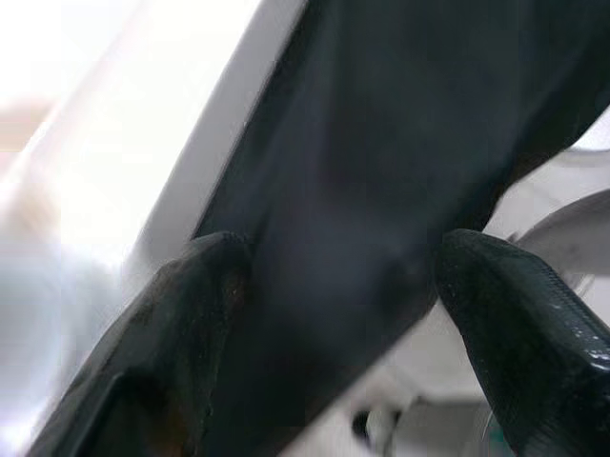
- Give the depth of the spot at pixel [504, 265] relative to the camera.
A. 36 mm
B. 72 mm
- B
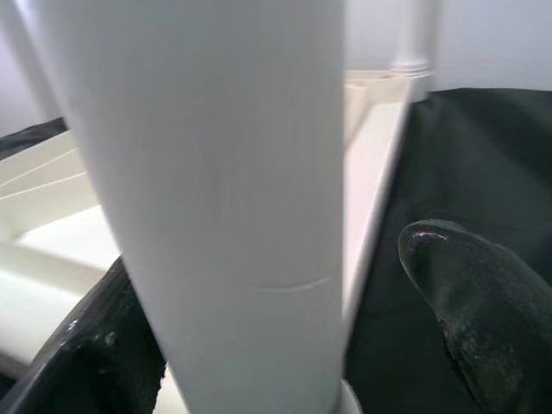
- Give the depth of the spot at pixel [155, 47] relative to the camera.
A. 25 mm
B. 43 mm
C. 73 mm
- B
